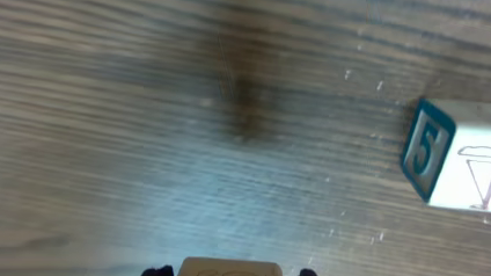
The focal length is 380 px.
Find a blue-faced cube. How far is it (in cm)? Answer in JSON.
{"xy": [476, 158], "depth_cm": 11.6}
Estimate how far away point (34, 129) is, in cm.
16.0
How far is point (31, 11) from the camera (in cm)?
13.8
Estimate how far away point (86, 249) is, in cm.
18.8
